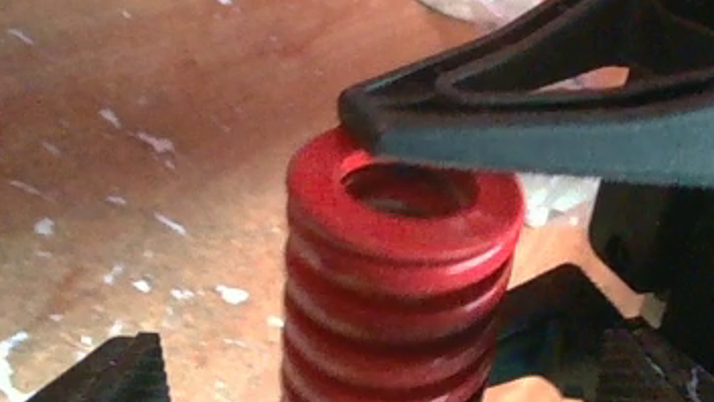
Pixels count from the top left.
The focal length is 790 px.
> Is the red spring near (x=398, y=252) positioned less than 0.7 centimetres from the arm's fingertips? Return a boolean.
False
